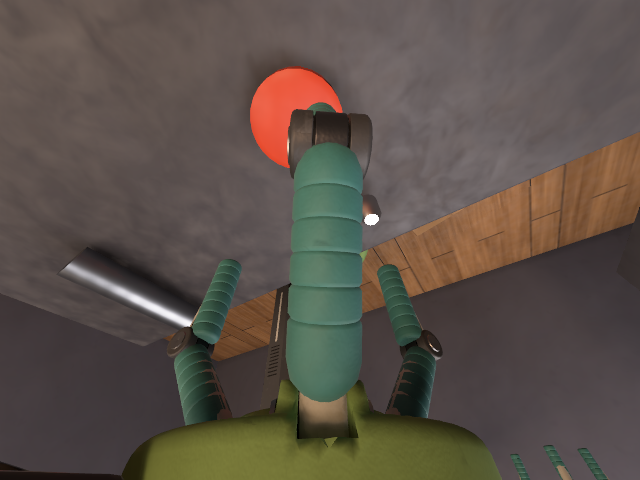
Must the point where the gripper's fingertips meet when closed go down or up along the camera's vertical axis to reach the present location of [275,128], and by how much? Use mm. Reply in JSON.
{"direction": "up", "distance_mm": 105}

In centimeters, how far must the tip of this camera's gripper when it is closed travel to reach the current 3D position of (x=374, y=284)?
162.4

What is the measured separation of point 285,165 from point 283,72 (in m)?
0.084

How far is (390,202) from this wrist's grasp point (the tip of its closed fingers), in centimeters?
21.4

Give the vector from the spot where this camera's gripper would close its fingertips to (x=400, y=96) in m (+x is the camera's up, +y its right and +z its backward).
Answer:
(0.139, 0.084, -0.101)

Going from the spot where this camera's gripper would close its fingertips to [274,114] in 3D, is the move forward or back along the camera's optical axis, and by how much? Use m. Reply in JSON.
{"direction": "forward", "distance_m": 0.089}

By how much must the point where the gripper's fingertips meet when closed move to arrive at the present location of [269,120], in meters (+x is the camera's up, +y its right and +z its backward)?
(0.111, -0.045, -0.092)

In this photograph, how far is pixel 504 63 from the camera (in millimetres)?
216

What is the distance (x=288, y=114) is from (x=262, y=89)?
3.0 cm

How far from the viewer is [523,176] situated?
0.961ft

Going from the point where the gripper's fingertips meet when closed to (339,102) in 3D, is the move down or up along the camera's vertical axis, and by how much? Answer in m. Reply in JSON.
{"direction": "up", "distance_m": 0.125}

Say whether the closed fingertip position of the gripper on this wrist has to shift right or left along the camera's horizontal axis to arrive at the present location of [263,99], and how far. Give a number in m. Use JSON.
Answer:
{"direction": "left", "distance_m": 0.048}

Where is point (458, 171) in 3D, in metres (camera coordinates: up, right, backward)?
(0.085, 0.171, -0.286)

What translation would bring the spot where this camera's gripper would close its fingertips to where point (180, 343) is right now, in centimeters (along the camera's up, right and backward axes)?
(-5.1, -5.8, 2.8)

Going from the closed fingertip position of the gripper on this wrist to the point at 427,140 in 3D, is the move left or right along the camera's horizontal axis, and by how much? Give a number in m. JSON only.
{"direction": "right", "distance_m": 0.125}

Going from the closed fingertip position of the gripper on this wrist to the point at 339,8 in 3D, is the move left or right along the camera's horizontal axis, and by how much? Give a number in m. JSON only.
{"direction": "right", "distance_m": 0.020}

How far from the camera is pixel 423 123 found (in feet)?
0.816

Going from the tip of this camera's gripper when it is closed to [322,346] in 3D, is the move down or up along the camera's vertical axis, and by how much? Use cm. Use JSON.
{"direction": "down", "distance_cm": 2.1}

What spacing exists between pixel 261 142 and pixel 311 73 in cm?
7.8

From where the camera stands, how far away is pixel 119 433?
1.646m
